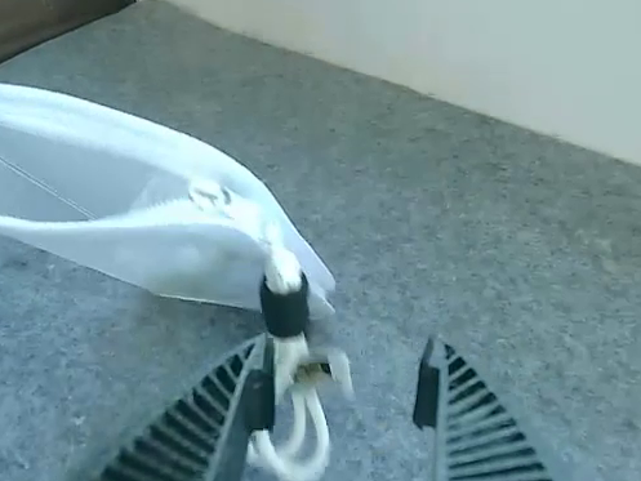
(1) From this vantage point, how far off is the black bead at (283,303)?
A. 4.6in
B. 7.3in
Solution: B
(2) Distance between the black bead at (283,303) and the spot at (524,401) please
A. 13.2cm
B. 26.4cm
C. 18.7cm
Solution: C
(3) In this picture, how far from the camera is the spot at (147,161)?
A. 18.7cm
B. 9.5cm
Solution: A
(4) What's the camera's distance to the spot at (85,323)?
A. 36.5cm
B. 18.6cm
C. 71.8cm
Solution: A
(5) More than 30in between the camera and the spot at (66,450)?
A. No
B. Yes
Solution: A
